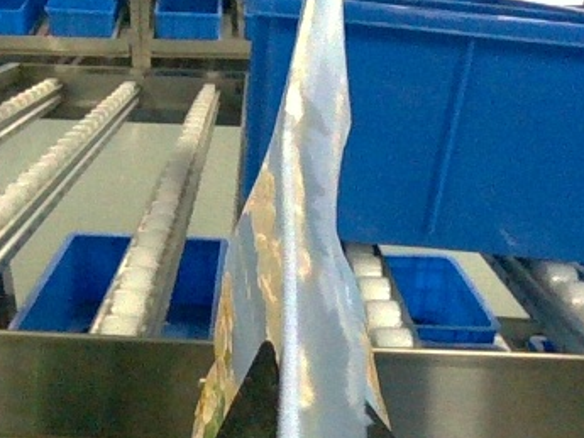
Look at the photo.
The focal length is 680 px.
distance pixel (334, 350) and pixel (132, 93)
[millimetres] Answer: Somewhere around 1114 mm.
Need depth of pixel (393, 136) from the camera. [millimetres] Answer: Roughly 482 mm.
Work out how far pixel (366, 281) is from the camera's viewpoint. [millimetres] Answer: 523 mm or so.
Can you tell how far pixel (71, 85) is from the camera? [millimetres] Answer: Close to 1171 mm.
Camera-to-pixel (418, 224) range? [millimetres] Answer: Somewhere near 512 mm.
